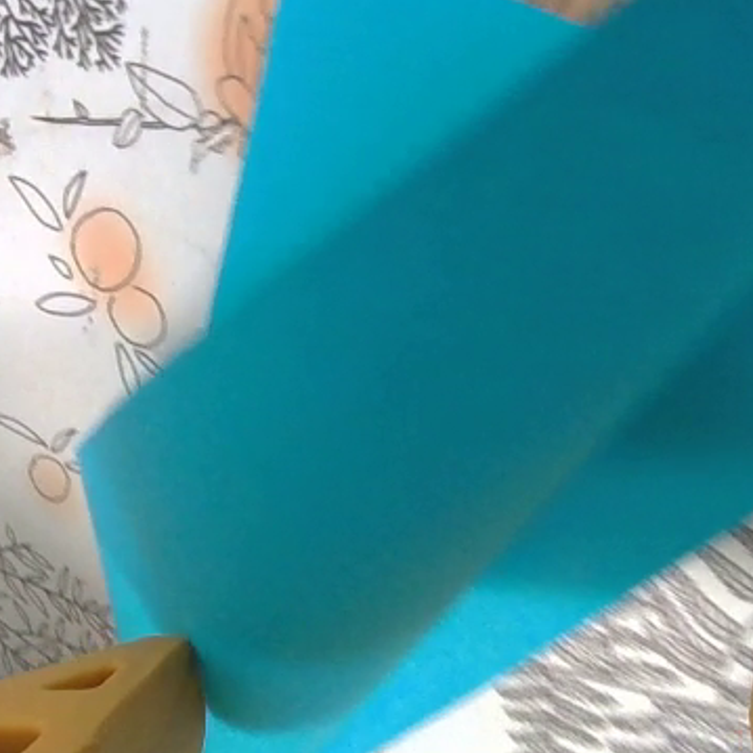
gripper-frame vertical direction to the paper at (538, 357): Up.
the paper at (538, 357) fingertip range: 38 mm.
